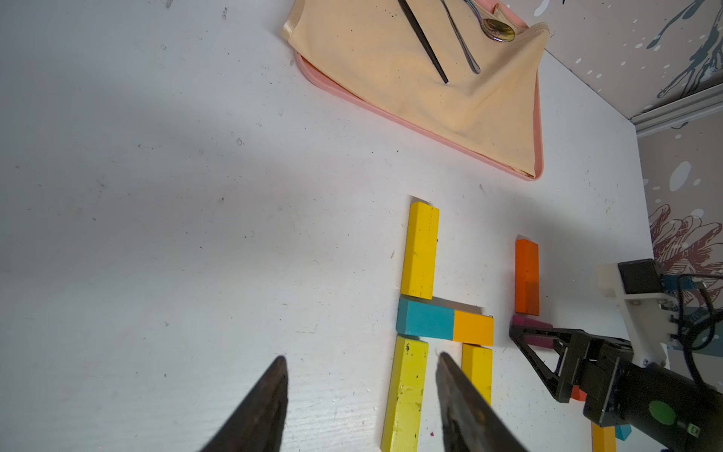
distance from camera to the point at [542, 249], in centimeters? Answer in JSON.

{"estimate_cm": 37.3}

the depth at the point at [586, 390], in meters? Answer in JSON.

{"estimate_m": 0.226}

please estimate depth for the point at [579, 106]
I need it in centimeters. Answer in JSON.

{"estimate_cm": 50.9}

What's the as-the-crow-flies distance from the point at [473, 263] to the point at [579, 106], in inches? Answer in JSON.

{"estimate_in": 17.8}

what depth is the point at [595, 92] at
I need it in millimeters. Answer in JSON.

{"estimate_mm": 598}

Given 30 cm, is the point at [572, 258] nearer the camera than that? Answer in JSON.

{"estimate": false}

